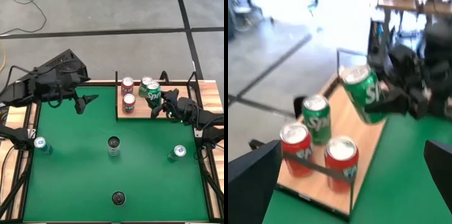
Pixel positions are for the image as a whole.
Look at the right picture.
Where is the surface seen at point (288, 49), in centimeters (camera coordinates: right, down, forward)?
(-78.5, -95.2, 305.6)

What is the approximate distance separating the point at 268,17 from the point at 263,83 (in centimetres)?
243.4

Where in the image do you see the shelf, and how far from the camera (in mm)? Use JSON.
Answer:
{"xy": [366, 155], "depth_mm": 513}

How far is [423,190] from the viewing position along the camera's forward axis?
49.7 cm

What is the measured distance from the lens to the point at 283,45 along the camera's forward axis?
124.19 inches

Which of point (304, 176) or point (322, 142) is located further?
point (322, 142)

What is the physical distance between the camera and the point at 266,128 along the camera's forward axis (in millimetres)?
1786

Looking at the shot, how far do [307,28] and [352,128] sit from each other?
141.02 inches

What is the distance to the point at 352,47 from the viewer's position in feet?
10.151

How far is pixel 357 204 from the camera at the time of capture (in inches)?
18.58

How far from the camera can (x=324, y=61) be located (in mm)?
2765

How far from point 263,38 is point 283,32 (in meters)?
0.391

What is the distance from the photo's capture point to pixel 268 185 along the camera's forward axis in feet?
0.293

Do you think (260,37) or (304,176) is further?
(260,37)

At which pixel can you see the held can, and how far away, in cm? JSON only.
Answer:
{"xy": [363, 93], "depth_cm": 38.9}

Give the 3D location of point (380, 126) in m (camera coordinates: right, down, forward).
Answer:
(0.116, 0.043, 0.589)

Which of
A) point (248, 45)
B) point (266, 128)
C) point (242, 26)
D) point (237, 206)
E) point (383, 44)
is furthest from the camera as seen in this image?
point (242, 26)

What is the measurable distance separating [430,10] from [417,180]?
163.2 cm

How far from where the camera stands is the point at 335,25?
3.845 metres
